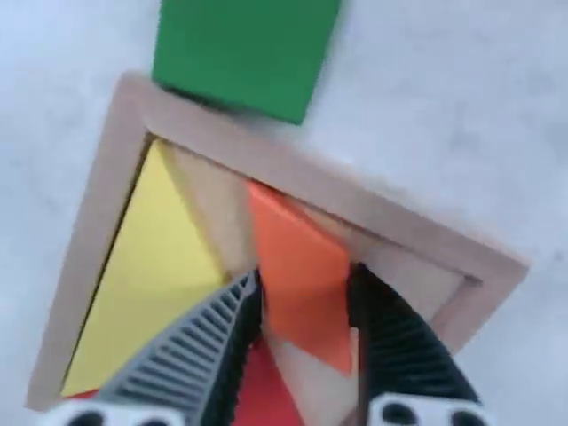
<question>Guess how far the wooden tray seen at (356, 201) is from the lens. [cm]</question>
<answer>Approx. 9.7 centimeters.</answer>
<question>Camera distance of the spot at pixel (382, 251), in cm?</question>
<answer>Approx. 11.4 centimeters.</answer>
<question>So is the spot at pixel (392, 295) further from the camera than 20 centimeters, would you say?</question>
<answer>No.</answer>
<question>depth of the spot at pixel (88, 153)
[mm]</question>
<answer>Approx. 95 millimeters.</answer>
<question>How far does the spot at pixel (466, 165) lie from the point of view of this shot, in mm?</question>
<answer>Approx. 97 millimeters.</answer>
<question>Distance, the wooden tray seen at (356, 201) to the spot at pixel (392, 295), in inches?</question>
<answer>Approx. 1.2 inches.</answer>
